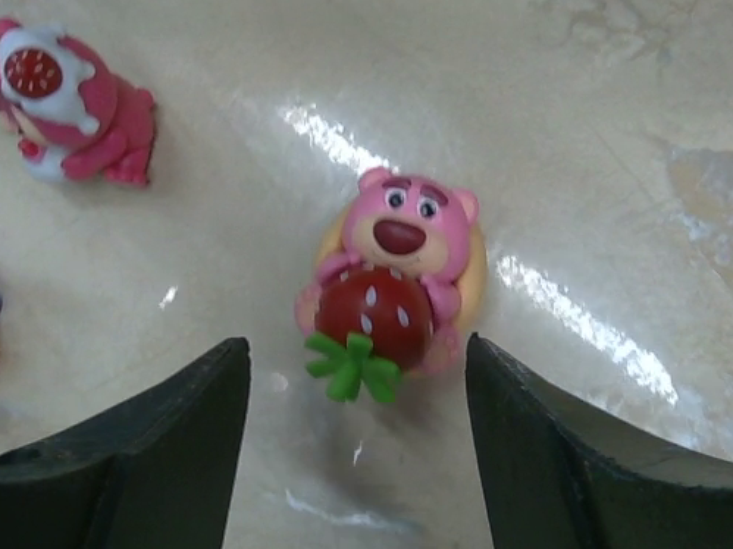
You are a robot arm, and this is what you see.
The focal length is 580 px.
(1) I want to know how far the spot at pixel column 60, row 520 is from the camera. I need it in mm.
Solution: 56 millimetres
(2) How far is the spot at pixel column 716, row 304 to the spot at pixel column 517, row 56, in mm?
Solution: 101 millimetres
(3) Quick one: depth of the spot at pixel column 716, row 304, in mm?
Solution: 177 millimetres
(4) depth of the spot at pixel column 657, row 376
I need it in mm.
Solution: 178 millimetres
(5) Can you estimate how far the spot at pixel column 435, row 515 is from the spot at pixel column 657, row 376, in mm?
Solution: 82 millimetres
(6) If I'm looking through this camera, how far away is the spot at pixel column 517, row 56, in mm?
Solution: 193 millimetres
